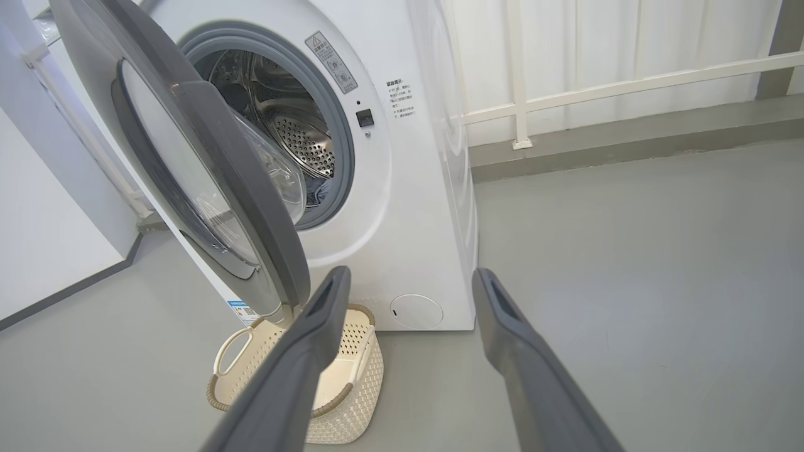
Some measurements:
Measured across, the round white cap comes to 9.6 cm.
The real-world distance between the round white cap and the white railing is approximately 100.0 cm.
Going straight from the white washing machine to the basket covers 26.3 cm.
